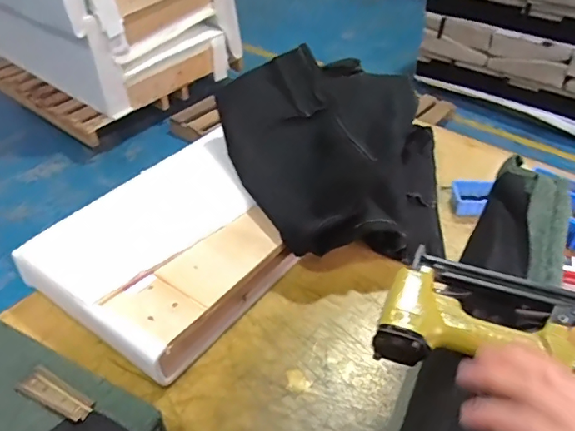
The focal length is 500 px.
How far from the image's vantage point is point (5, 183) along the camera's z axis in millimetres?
2340

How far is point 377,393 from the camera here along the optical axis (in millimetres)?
916

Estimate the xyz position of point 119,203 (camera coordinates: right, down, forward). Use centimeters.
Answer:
(-41.1, -3.0, 122.9)

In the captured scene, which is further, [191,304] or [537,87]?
[537,87]

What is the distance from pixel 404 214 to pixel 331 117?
0.924 feet

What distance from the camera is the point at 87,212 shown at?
1191mm

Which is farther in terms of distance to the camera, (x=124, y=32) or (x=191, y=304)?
(x=124, y=32)

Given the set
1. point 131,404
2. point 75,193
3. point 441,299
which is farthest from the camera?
point 75,193

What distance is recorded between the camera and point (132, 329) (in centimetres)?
91.0

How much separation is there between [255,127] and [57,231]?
51.0cm

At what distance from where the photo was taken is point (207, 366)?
94.5 cm

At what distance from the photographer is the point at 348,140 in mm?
1064

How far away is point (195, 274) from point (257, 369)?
0.227 metres

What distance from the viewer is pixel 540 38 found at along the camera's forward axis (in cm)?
251.8

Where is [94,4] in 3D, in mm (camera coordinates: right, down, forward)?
(-875, -958, 2276)

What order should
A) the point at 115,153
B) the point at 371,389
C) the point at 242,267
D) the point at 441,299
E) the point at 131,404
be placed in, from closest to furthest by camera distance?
the point at 441,299 → the point at 131,404 → the point at 371,389 → the point at 242,267 → the point at 115,153

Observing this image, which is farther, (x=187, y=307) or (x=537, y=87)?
(x=537, y=87)

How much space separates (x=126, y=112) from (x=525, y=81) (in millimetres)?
2095

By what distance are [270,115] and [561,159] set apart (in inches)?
77.51

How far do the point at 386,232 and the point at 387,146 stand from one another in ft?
0.751

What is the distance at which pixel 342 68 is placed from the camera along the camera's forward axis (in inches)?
51.43

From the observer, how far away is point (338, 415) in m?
0.885

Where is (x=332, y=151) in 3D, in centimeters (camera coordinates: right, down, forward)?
(9.6, -13.5, 106.0)
